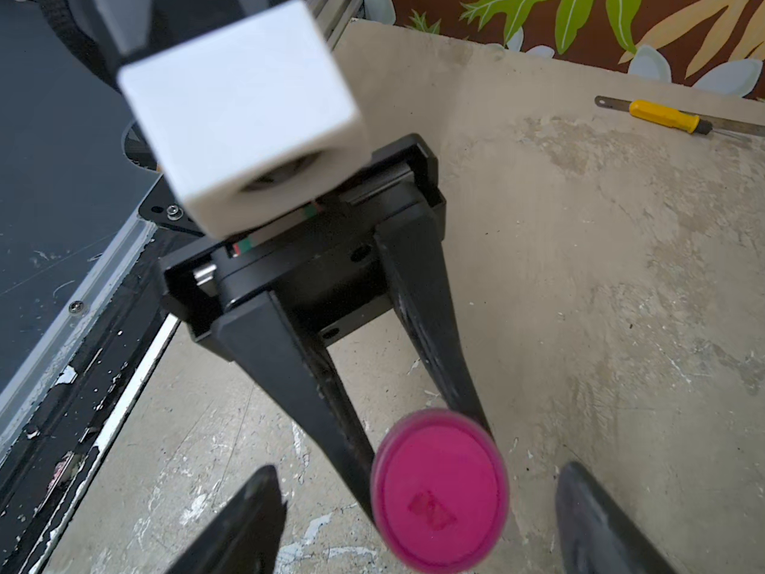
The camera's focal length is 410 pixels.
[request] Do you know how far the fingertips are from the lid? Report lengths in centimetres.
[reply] Around 0.5cm, I'd say.
